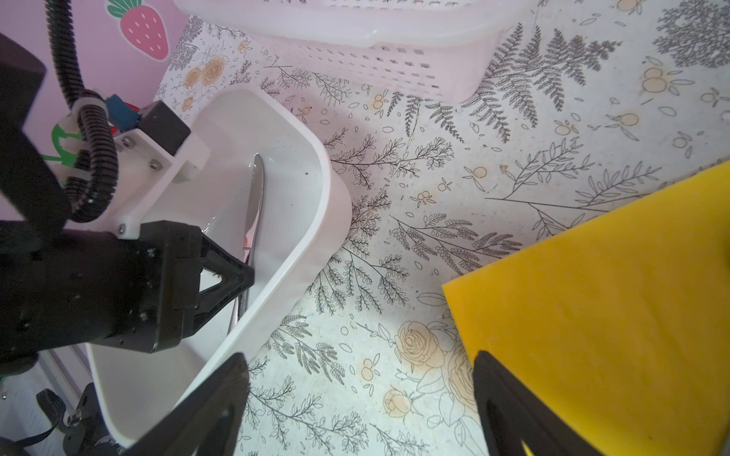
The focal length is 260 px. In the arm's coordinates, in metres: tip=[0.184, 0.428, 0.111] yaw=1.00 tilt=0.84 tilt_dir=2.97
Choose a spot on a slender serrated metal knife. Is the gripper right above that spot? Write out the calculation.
Slender serrated metal knife: pixel (255, 205)
Spot straight below the gripper: (412, 337)
Offset right in the picture ≈ -0.151 m
Offset up in the picture ≈ 0.109 m
Picture right, in the arm's axes = (cos(yaw), sin(yaw)) = (cos(1.00), sin(1.00)) = (0.540, 0.841)
Picture up, in the arm's axes = (-sin(yaw), cos(yaw)) = (-0.841, 0.540)
Move = offset right · picture right + offset up · picture up = -0.151 · (0.540, 0.841) + 0.109 · (-0.841, 0.540) = (-0.173, -0.068) m
Goal = tip + move = (0.184, 0.428) + (-0.173, -0.068) = (0.011, 0.360) m
Length of the move = √((-0.173)² + (-0.068)²) = 0.186 m
Lined up (within 0.02 m)? 0.186 ≥ 0.02, so no
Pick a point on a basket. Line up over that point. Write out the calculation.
Basket: pixel (395, 67)
Spot straight below the gripper: (412, 337)
Offset right in the picture ≈ 0.011 m (measured parallel to the ground, though from here the point appears left of the landing spot)
Offset up in the picture ≈ 0.159 m
Picture right, in the arm's axes = (cos(yaw), sin(yaw)) = (cos(1.00), sin(1.00)) = (0.540, 0.841)
Picture up, in the arm's axes = (-sin(yaw), cos(yaw)) = (-0.841, 0.540)
Move = offset right · picture right + offset up · picture up = 0.011 · (0.540, 0.841) + 0.159 · (-0.841, 0.540) = (-0.128, 0.095) m
Goal = tip + move = (0.184, 0.428) + (-0.128, 0.095) = (0.056, 0.523) m
Length of the move = √((-0.128)² + 0.095²) = 0.159 m
Lined up to begin with (within 0.02 m)? 0.159 ≥ 0.02, so no
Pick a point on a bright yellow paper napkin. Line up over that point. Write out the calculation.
Bright yellow paper napkin: pixel (613, 296)
Spot straight below the gripper: (412, 337)
Offset right in the picture ≈ 0.114 m
Offset up in the picture ≈ 0.024 m
Picture right, in the arm's axes = (cos(yaw), sin(yaw)) = (cos(1.00), sin(1.00)) = (0.540, 0.841)
Picture up, in the arm's axes = (-sin(yaw), cos(yaw)) = (-0.841, 0.540)
Move = offset right · picture right + offset up · picture up = 0.114 · (0.540, 0.841) + 0.024 · (-0.841, 0.540) = (0.041, 0.109) m
Goal = tip + move = (0.184, 0.428) + (0.041, 0.109) = (0.225, 0.537) m
Length of the move = √(0.041² + 0.109²) = 0.116 m
Lined up to begin with (within 0.02 m)? 0.116 ≥ 0.02, so no
